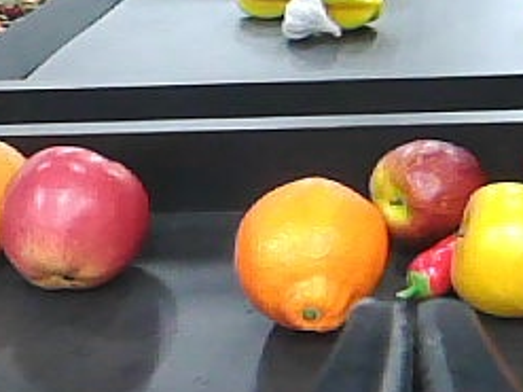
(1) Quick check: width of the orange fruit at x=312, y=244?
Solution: approx. 89 mm
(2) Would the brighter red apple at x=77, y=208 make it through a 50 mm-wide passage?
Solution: no
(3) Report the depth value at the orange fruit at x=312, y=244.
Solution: approx. 607 mm
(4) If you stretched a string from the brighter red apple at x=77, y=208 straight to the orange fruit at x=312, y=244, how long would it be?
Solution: approx. 171 mm
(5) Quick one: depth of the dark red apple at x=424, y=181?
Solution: approx. 697 mm
